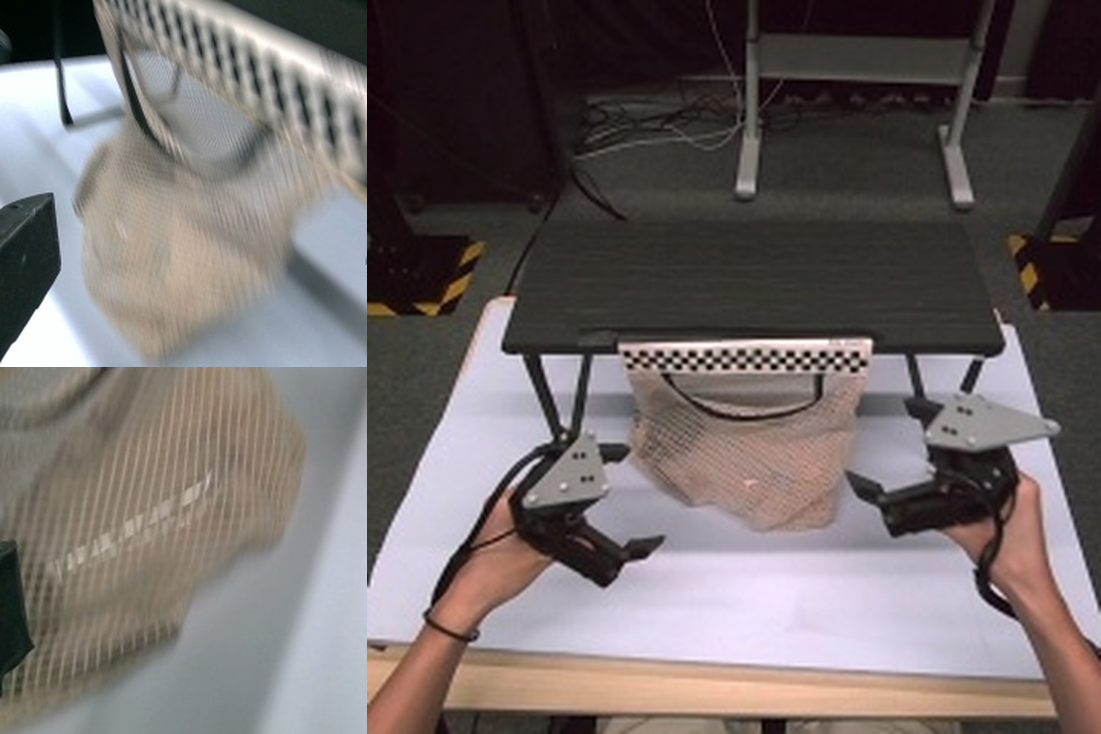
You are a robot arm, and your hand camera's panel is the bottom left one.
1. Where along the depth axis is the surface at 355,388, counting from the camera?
around 33.8 cm
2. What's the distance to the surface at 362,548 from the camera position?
around 25.5 cm
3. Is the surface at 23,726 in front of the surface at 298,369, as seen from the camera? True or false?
true
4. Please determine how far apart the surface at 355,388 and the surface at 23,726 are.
around 32.5 cm
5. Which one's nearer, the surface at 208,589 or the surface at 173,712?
the surface at 173,712
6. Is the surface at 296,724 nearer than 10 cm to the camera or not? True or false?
false
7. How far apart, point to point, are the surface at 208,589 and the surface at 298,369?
around 22.1 cm
